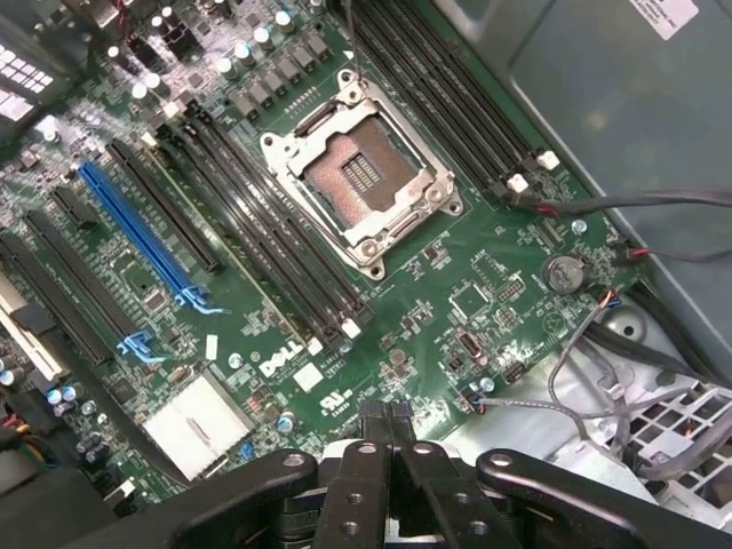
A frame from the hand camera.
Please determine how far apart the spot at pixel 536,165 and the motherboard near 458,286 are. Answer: about 75 millimetres
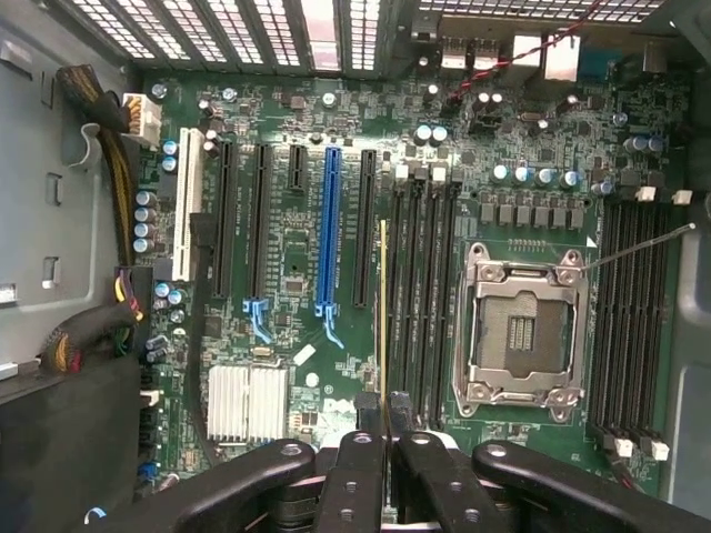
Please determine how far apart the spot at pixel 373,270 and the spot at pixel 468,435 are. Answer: about 114 millimetres
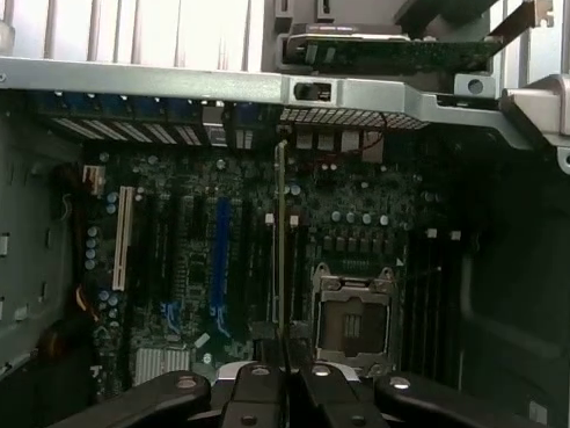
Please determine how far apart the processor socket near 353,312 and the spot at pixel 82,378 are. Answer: about 224 millimetres
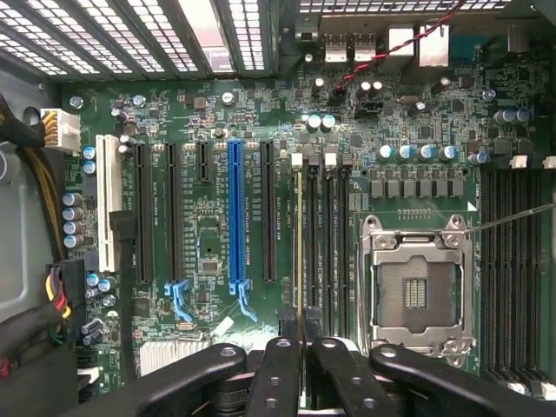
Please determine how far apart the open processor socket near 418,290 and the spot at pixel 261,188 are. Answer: about 122 millimetres
